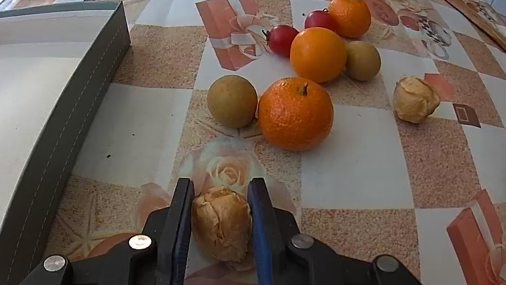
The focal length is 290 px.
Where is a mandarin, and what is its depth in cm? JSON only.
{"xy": [296, 113], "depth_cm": 12.3}
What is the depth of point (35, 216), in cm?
9.7
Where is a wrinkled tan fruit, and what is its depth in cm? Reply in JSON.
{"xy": [221, 229], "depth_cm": 10.0}
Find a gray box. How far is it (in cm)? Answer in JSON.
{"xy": [86, 97], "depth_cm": 14.1}
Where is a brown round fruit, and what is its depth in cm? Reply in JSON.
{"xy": [232, 100], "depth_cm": 13.7}
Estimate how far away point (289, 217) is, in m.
0.095
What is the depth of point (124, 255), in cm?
6.9
